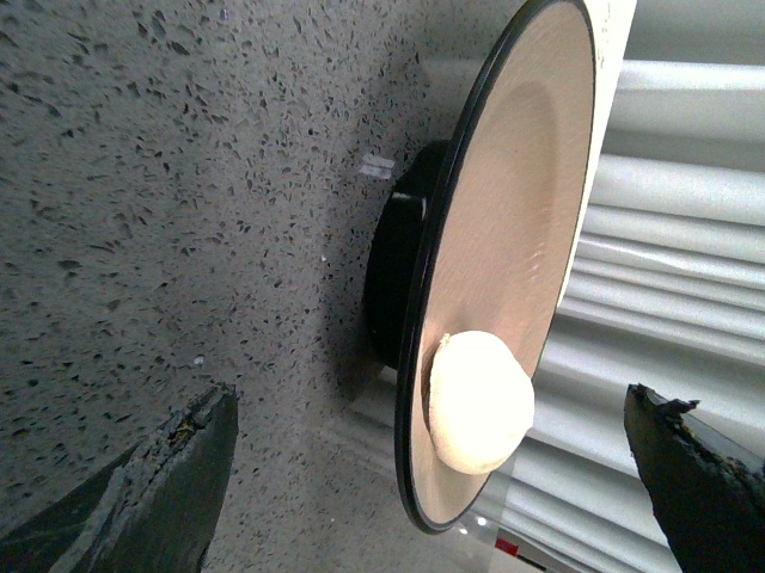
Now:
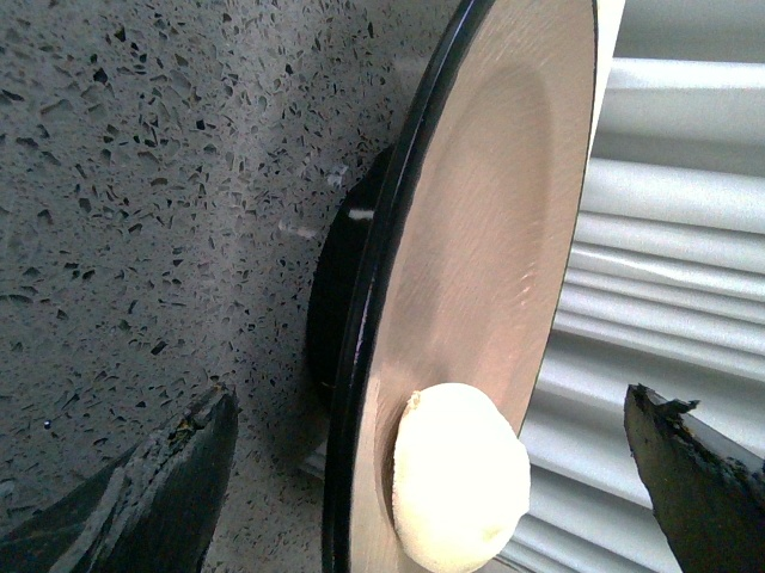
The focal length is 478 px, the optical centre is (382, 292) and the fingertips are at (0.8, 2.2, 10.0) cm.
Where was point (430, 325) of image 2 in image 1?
[457, 287]
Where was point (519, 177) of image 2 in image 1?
[530, 170]
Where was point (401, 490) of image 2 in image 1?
[436, 404]
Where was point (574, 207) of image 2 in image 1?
[577, 197]
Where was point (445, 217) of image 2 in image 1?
[470, 202]
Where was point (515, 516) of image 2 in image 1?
[521, 428]
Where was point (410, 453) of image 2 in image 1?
[442, 377]
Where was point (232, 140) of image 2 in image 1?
[327, 141]
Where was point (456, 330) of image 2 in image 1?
[477, 294]
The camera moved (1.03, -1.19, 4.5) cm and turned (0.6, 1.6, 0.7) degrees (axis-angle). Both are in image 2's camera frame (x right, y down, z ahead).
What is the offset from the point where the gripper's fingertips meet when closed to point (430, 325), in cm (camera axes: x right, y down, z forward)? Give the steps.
Same point in image 1: (457, 287)
Lens distortion: small
Corrected for the turn = (457, 287) rotated by (-0.6, -1.6, -0.7) degrees = (443, 291)
Parallax in y = 291 - 325 = -34 px
Pixels from centre = 291 - 292 = -1 px
Depth = (focal length * move down - pixels from centre * move ahead) / parallax = (478 * (-1.19) - (-1) * 4.5) / (-34) = (-568.82 - (-4.5)) / (-34) = -564.32 / (-34) = 16.6 cm
Right of the camera = (x - centre x) * depth / focal length = (430 - 382) * 16.6 / 478 = 1.7 cm
Down from the camera = (y - centre y) * depth / focal length = (325 - 292) * 16.6 / 478 = 1.1 cm
Offset = (right, down, depth) - fingertips = (1.7, 1.1, 16.6) - (0.8, 2.2, 10.0) = (0.9, -1.1, 6.6) cm
Between the fingers? no
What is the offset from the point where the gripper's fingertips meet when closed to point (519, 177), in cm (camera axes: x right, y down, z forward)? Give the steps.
Same point in image 1: (530, 170)
Lens distortion: small
Corrected for the turn = (530, 170) rotated by (-0.6, -1.6, -0.7) degrees = (514, 175)
Parallax in x = 514 - 519 = -5 px, too small to triangulate
Depth by eye: about 20.2 cm
Right of the camera = (x - centre x) * depth / focal length = (519 - 382) * 20.2 / 478 = 5.8 cm
Down from the camera = (y - centre y) * depth / focal length = (177 - 292) * 20.2 / 478 = -4.9 cm
Offset = (right, down, depth) - fingertips = (5.8, -4.9, 20.2) - (0.8, 2.2, 10.0) = (5.0, -7.1, 10.2) cm
Between the fingers? no
